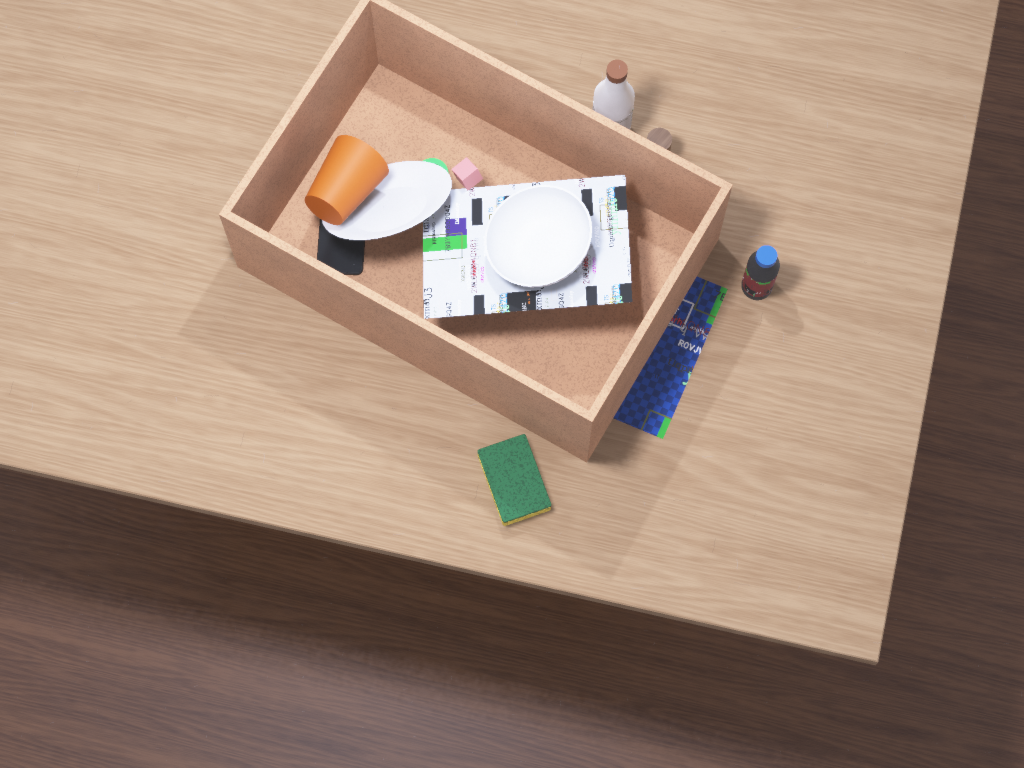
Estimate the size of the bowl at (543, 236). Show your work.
Real span ≈ 15.0 cm
Opposite edges: (485, 236), (590, 236)
Span in the image = 590 - 485 = 105 px
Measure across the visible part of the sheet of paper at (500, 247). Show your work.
Real span ≈ 29.7 cm
Opposite edges: (423, 254), (628, 238)
Span in the image = √((628 - 423)² + (254 - 238)²) = 206 px
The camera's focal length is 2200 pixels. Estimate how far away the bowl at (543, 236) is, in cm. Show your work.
Depth = focal length · real span / span in the image = 2200 · 15.0 / 105 = 314.3 cm
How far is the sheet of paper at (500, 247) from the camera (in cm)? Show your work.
Depth = focal length · real span / span in the image = 2200 · 29.7 / 206 = 317.2 cm
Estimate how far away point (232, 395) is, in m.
3.236
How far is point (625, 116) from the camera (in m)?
3.233
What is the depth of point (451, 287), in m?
3.150
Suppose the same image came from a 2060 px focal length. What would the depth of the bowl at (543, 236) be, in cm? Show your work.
Depth = focal length · real span / span in the image = 2060 · 15.0 / 105 = 294.3 cm
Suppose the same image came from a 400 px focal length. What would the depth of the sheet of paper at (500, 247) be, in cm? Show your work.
Depth = focal length · real span / span in the image = 400 · 29.7 / 206 = 57.7 cm
